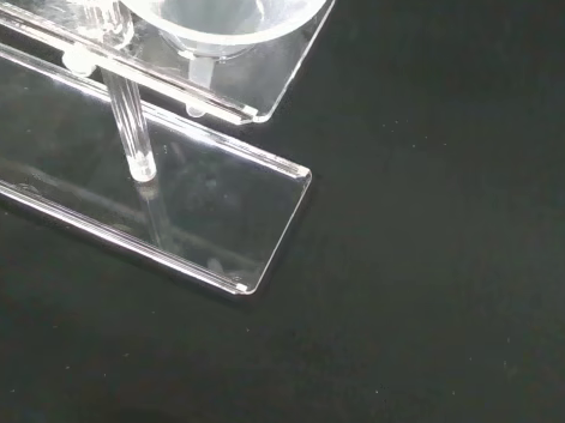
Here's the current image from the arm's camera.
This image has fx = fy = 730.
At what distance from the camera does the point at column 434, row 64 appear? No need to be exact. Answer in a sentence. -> From the viewpoint of this photo, the point at column 434, row 64 is 529 mm away.
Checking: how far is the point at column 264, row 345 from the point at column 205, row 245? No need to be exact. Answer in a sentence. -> The distance separating the point at column 264, row 345 and the point at column 205, row 245 is roughly 74 mm.
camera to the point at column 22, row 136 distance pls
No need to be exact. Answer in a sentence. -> The point at column 22, row 136 lies at roughly 486 mm from the camera.
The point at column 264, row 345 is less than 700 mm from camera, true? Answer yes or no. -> Yes
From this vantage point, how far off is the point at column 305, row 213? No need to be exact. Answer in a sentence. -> The scene depth at the point at column 305, row 213 is 469 mm.
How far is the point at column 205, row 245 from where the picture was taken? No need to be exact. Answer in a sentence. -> Looking through the camera, the point at column 205, row 245 is about 455 mm away.
